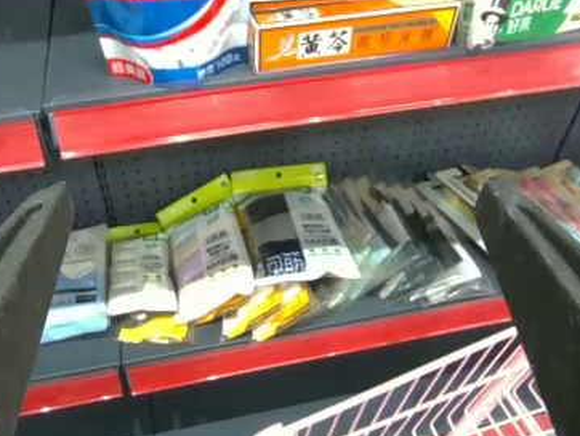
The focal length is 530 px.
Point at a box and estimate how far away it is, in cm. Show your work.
Pixel: (390, 24)
Edges: (351, 1), (358, 59)
Span in pixels = √((358 − 351)² + (59 − 1)²) = 58 px
Physical span ≈ 4.8 cm
Depth = focal length × physical span ÷ span in pixels = 530 × 4.8 ÷ 58 = 43.9 cm
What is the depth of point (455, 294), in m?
0.795
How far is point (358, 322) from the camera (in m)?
0.760
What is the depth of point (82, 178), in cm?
83.6
